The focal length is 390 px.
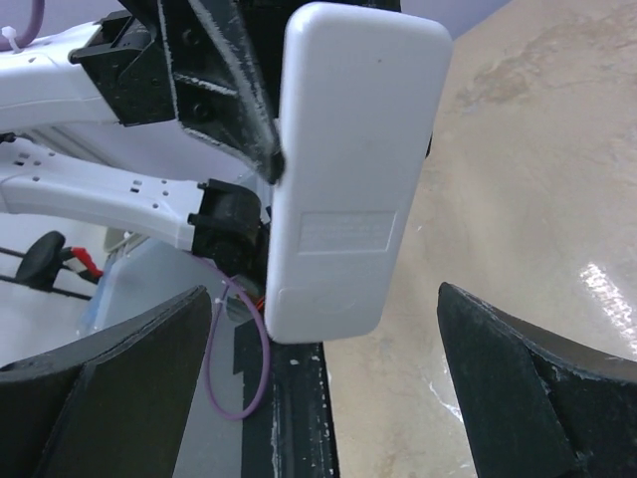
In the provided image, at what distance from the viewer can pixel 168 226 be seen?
406 millimetres

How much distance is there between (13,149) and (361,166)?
0.40 m

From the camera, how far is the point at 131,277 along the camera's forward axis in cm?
81.5

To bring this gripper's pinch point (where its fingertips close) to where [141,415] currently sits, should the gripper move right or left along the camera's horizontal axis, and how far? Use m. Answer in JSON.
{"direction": "left", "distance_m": 0.044}

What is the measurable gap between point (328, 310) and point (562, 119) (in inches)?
14.19

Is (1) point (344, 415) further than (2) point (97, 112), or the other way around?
(1) point (344, 415)

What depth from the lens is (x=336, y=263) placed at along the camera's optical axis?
15.5 cm

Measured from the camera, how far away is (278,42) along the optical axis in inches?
7.08

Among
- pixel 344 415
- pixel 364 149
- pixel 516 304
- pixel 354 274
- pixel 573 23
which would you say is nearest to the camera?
pixel 364 149

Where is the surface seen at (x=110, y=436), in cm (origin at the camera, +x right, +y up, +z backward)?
(-4.6, -4.1, -8.2)

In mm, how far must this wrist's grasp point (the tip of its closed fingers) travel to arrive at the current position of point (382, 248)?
29

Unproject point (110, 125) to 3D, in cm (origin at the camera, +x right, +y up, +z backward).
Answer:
(-35.3, 19.5, -63.6)

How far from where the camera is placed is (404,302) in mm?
395

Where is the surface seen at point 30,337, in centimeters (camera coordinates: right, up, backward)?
(-157.0, -48.7, -205.0)

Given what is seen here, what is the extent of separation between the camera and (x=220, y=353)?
1.696ft

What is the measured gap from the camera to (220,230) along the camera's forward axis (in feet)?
1.34

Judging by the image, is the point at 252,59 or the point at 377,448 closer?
the point at 252,59

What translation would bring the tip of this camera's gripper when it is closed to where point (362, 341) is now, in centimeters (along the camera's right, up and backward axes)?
(3.9, -8.1, -25.3)

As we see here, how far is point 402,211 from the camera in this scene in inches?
5.85

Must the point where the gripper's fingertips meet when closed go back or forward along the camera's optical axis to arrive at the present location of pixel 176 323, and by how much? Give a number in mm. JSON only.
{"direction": "back", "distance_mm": 34}

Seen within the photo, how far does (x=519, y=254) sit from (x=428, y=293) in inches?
3.52

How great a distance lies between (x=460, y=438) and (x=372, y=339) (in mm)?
123

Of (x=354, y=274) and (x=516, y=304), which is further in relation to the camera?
(x=516, y=304)

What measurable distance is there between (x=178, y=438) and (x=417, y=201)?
0.38 metres

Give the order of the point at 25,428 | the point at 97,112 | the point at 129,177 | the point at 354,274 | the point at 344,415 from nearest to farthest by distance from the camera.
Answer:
1. the point at 25,428
2. the point at 354,274
3. the point at 97,112
4. the point at 344,415
5. the point at 129,177

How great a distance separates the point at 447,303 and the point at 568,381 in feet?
0.23

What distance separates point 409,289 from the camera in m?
0.40
